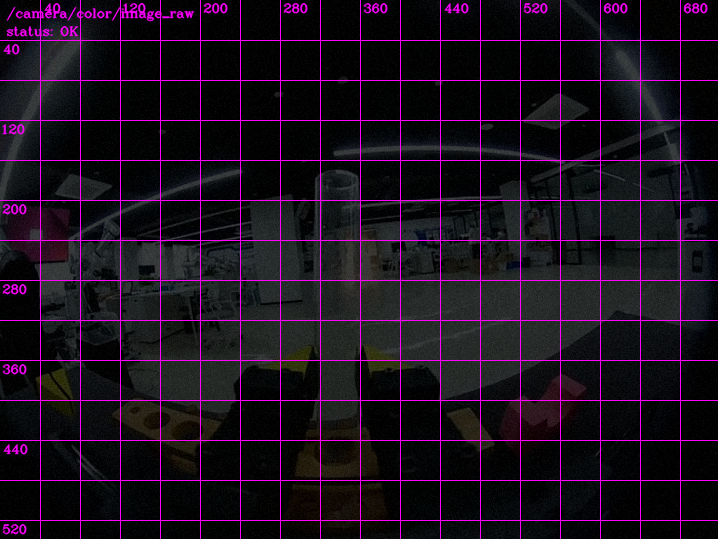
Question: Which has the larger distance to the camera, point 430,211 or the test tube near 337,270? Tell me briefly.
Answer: point 430,211

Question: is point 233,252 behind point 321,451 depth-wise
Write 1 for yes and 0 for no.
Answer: 1

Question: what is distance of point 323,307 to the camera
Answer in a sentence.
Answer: Point 323,307 sits about 0.3 feet away.

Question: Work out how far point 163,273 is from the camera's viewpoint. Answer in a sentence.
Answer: The depth is 16.5 feet.

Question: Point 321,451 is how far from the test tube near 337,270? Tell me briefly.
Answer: About 0.3 feet apart.

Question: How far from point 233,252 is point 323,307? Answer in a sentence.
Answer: I get 19.1 feet.

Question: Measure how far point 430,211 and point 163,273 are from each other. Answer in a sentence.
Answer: My estimate is 23.5 feet.

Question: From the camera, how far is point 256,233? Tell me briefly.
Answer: Roughly 16.2 feet.

